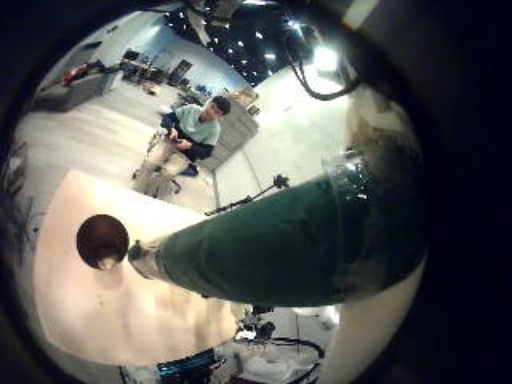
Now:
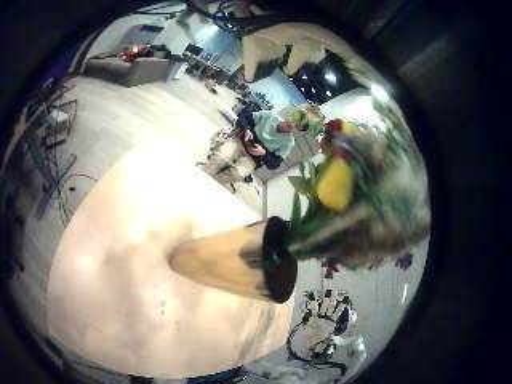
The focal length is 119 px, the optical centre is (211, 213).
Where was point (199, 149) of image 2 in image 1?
[137, 156]
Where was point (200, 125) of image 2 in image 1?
[137, 132]
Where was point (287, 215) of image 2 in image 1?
[239, 197]
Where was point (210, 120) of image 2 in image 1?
[147, 124]
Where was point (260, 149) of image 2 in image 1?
[185, 143]
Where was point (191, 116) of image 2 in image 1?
[127, 124]
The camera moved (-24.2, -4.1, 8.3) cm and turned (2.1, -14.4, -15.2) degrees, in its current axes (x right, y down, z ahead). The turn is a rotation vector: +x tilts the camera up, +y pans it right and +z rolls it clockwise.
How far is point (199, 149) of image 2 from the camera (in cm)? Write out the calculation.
Same point in image 1: (137, 156)
Lens distortion: too large to triangulate
Estimated depth ≈ 156.4 cm
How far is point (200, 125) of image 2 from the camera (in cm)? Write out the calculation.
Same point in image 1: (137, 132)
Lens distortion: too large to triangulate
Estimated depth ≈ 177.6 cm
